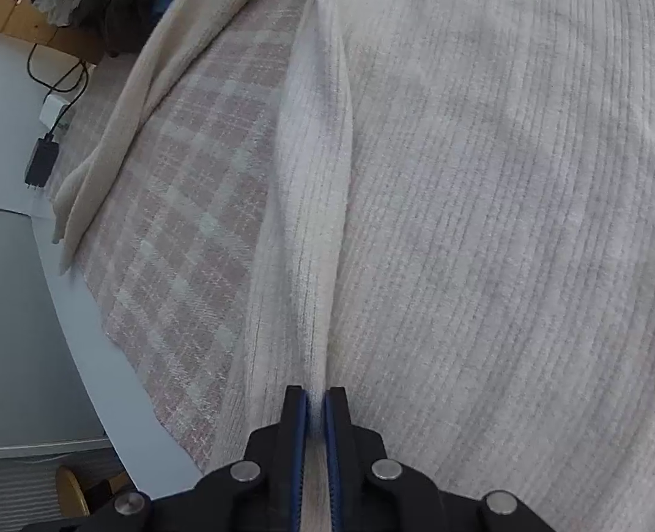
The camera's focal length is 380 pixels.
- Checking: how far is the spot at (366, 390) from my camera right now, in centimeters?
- 12.8 centimeters.
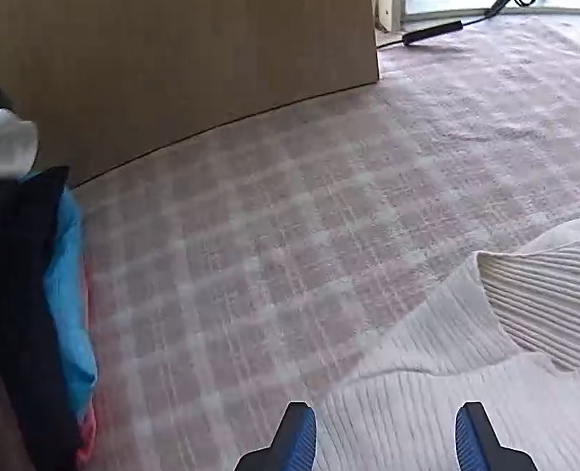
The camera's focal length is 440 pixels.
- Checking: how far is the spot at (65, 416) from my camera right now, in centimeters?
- 19.4 centimeters.
